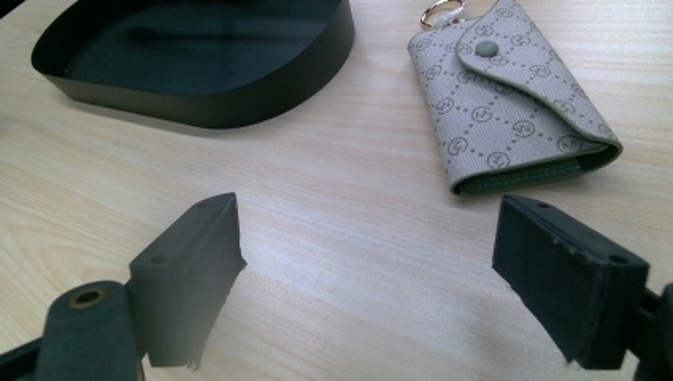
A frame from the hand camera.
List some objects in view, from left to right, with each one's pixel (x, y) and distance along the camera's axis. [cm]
black oval tray: [207, 64]; 26.5 cm
beige patterned key wallet: [505, 110]; 15.0 cm

